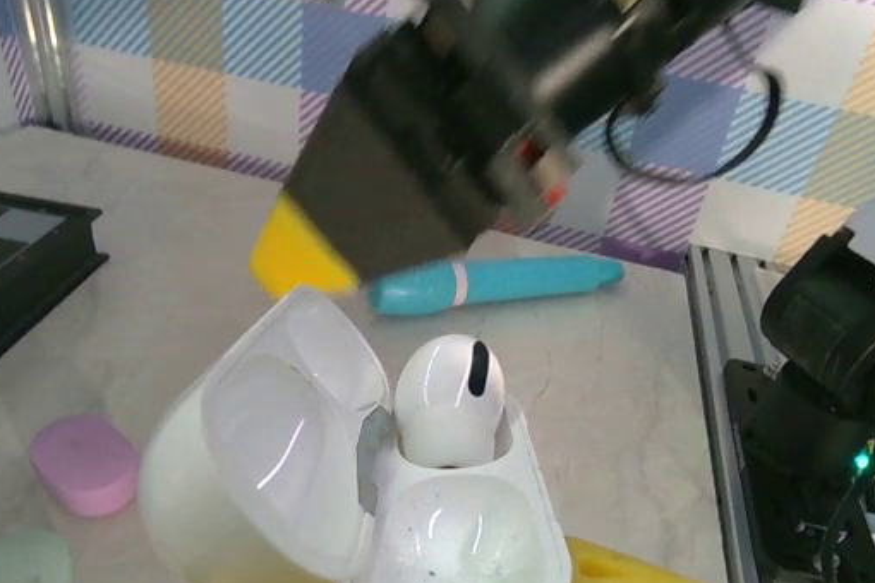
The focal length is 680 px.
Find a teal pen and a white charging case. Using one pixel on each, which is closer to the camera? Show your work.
Teal pen: pixel (494, 278), depth ≈ 53.5 cm
White charging case: pixel (433, 578), depth ≈ 5.7 cm
Comparison: 5.7 < 53.5
Answer: white charging case
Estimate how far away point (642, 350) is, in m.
0.537
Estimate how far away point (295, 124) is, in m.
0.746
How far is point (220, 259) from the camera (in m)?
0.555
